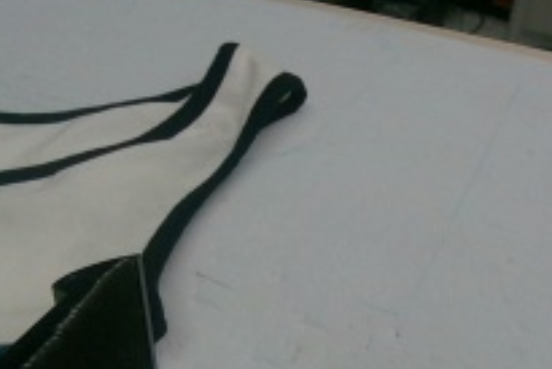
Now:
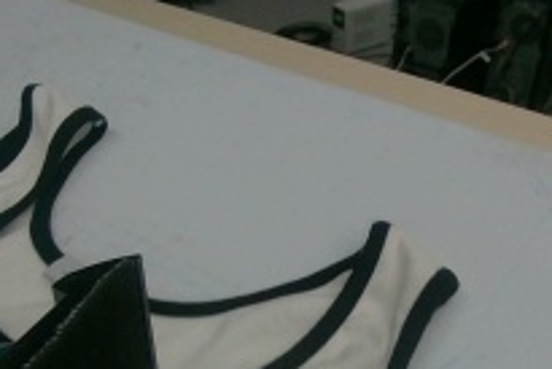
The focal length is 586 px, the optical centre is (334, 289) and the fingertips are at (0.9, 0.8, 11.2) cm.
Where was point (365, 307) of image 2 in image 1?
[216, 109]
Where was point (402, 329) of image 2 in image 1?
[250, 118]
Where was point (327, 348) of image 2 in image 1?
[177, 136]
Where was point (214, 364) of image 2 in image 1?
[58, 149]
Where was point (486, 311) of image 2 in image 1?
[332, 112]
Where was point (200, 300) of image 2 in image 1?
[43, 112]
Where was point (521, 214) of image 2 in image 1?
[368, 58]
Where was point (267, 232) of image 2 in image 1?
[117, 68]
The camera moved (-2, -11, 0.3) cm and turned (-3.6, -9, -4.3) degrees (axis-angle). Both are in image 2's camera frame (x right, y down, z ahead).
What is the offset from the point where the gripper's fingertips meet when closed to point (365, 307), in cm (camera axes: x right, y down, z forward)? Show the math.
Same point in image 1: (216, 109)
Lens distortion: small
Corrected for the turn = (216, 109) rotated by (3.6, 9, 4.3) degrees = (323, 66)
Disparity in y = 66 − 307 = -241 px
Pixels from centre = 66 − 289 = -223 px
Depth = (focal length × move down − pixels from centre × move ahead) ÷ disparity = (586 × (-11) − (-223) × 0.3) ÷ (-241) = (-6446 − (-66.9)) ÷ (-241) = -6379.1 ÷ (-241) = 26.5 cm
Right of the camera = (x − centre x) × depth ÷ focal length = (365 − 334) × 26.5 ÷ 586 = 1.4 cm
Down from the camera = (y − centre y) × depth ÷ focal length = (307 − 289) × 26.5 ÷ 586 = 0.8 cm
Offset = (right, down, depth) − fingertips = (1.4, 0.8, 26.5) − (0.9, 0.8, 11.2) = (0.5, 0.0, 15.3) cm
If I closed now, would that point be between the fingertips? no
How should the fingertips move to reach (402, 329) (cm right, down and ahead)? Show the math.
Same point in image 1: (250, 118)
Lens distortion: small
Corrected for the turn = (250, 118) rotated by (3.6, 9, 4.3) degrees = (356, 76)
Disparity in y = 76 − 329 = -253 px
Pixels from centre = 76 − 289 = -213 px
Depth = (focal length × move down − pixels from centre × move ahead) ÷ disparity = (586 × (-11) − (-213) × 0.3) ÷ (-253) = (-6446 − (-63.9)) ÷ (-253) = -6382.1 ÷ (-253) = 25.2 cm
Right of the camera = (x − centre x) × depth ÷ focal length = (402 − 334) × 25.2 ÷ 586 = 2.9 cm
Down from the camera = (y − centre y) × depth ÷ focal length = (329 − 289) × 25.2 ÷ 586 = 1.7 cm
Offset = (right, down, depth) − fingertips = (2.9, 1.7, 25.2) − (0.9, 0.8, 11.2) = (2.0, 0.9, 14.0) cm
If I closed now, would that point be between the fingertips? no
